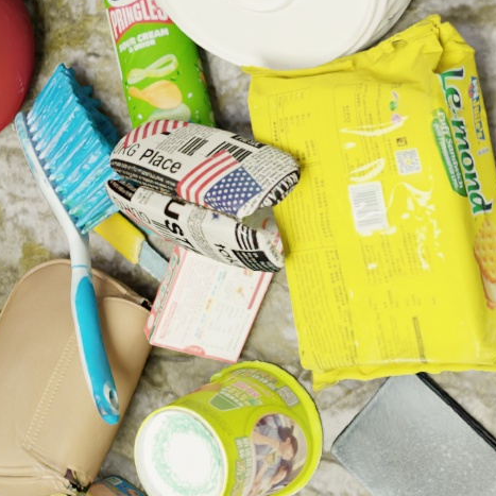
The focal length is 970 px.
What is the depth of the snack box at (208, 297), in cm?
76.3
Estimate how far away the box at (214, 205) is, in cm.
69.9
